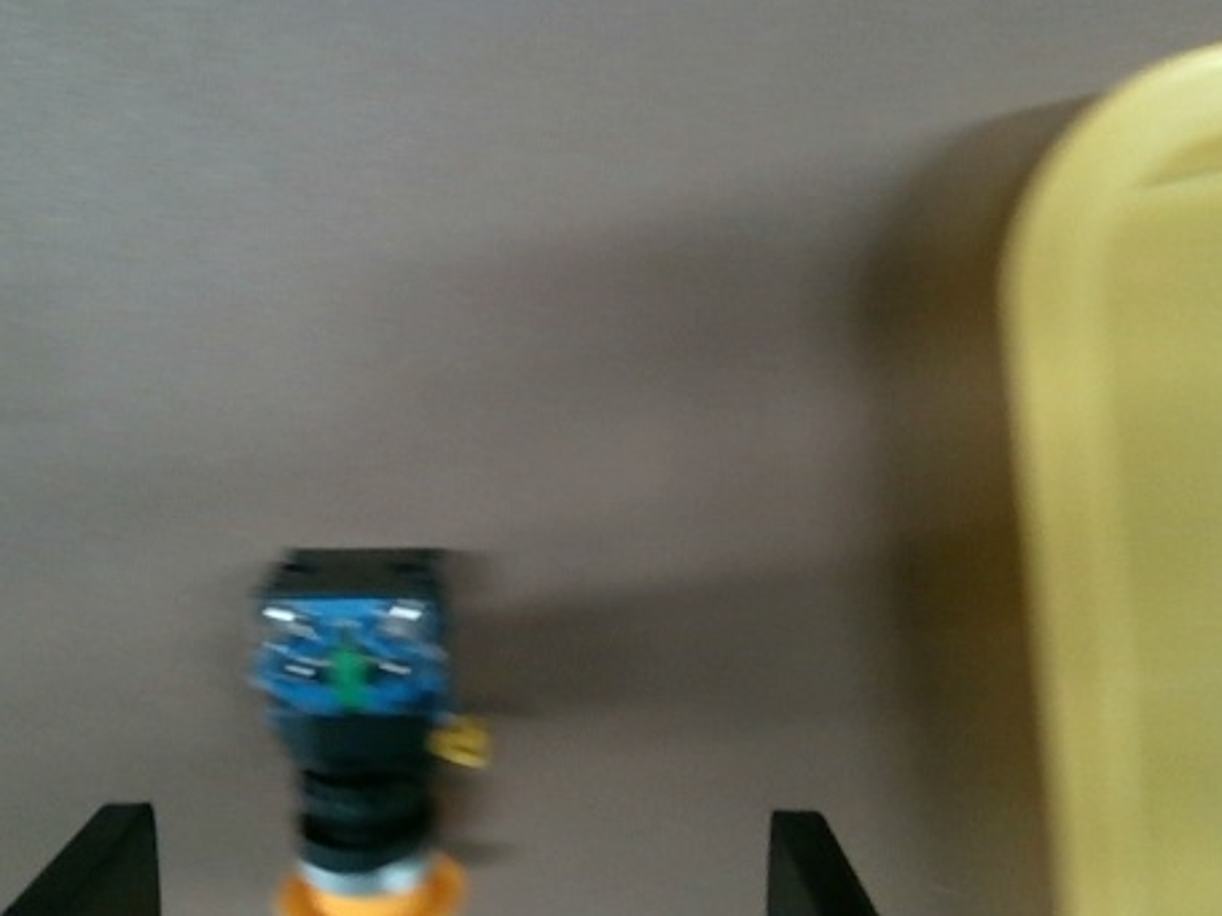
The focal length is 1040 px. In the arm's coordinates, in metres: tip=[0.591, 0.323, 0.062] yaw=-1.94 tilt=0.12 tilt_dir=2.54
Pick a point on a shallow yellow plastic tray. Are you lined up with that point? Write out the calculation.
Shallow yellow plastic tray: at (1201, 245)
Going straight down, the gripper lands at: (500, 657)
Error right in the image: about 0.140 m
Error up in the image: about 0.090 m
Image right, in the arm's axes = (cos(yaw), sin(yaw)) = (cos(-1.94), sin(-1.94)) = (-0.361, -0.933)
Image up, in the arm's axes = (-sin(yaw), cos(yaw)) = (0.933, -0.361)
Move = error right * image right + error up * image up = 0.140 * (-0.361, -0.933) + 0.090 * (0.933, -0.361) = (0.033, -0.163) m
New position = tip + move = (0.591, 0.323) + (0.033, -0.163) = (0.624, 0.160) m
Length of the move = sqrt(0.033^2 + (-0.163)^2) = 0.166 m
Lined up (within 0.02 m)? 0.166 >= 0.02, so no
